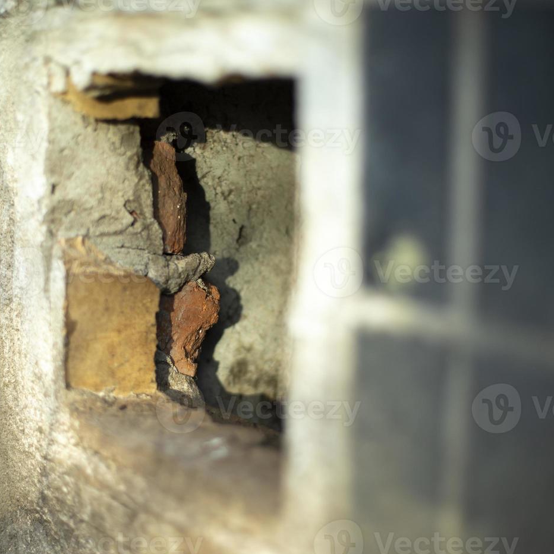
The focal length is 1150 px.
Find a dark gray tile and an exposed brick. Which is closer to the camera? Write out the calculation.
Dark gray tile: at (539, 172), depth ≈ 46.6 cm
Exposed brick: at (108, 323), depth ≈ 65.9 cm
Compare the depths: 46.6 < 65.9
Closer: dark gray tile
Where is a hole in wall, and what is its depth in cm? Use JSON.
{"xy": [210, 220], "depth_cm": 83.3}
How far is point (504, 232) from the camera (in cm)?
47.2
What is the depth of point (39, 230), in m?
0.643
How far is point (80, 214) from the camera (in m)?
0.645
